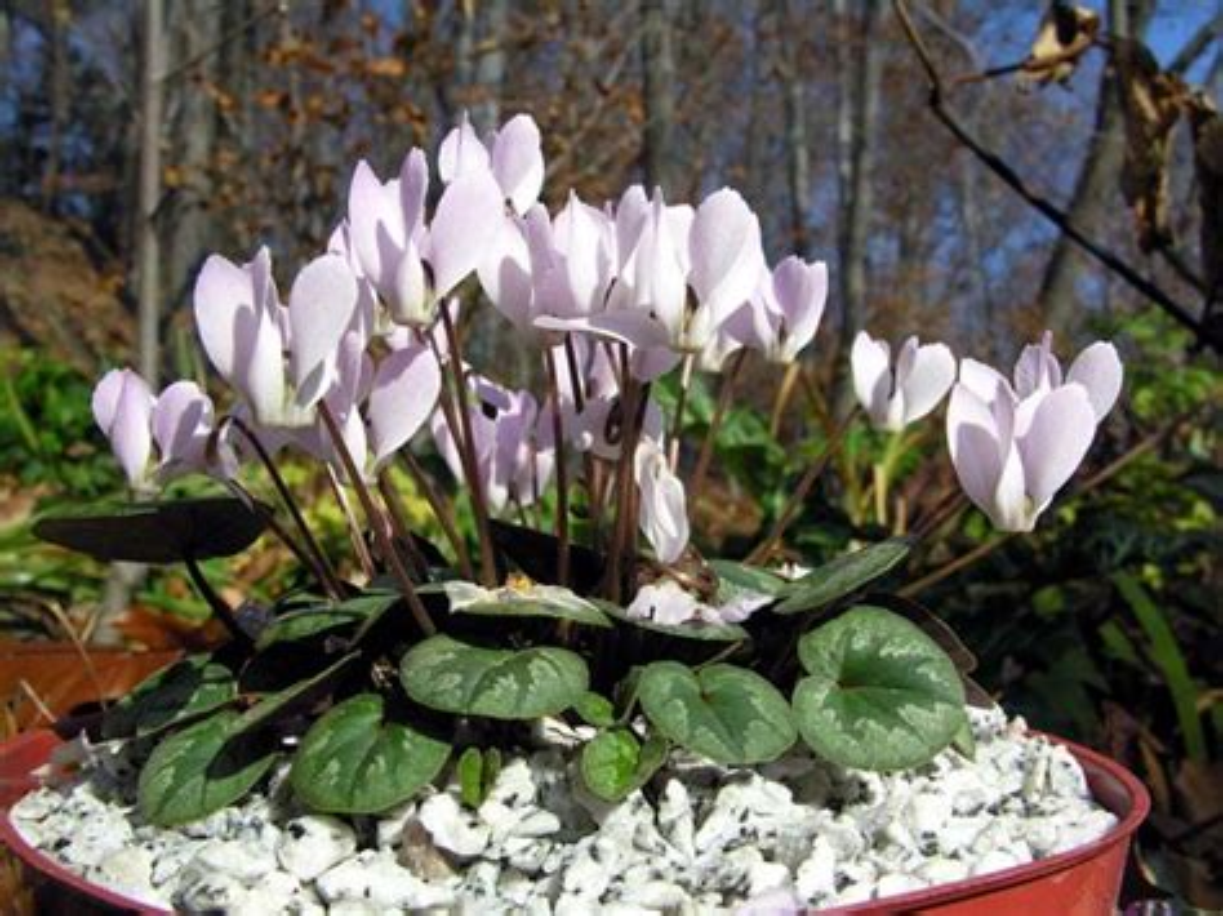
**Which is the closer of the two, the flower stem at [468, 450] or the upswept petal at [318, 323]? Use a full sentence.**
Between the flower stem at [468, 450] and the upswept petal at [318, 323], the one more in the foreground is the upswept petal.

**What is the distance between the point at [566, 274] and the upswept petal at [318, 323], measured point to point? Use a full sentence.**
Measured in 3D, the distance from the point at [566, 274] to the upswept petal at [318, 323] is 42 mm.

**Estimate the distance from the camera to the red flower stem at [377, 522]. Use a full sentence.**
The distance between the camera and the red flower stem at [377, 522] comes out to 335 mm.

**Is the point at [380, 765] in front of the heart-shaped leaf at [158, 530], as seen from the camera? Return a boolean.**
true

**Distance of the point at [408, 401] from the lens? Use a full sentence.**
The point at [408, 401] lies at roughly 329 mm from the camera.

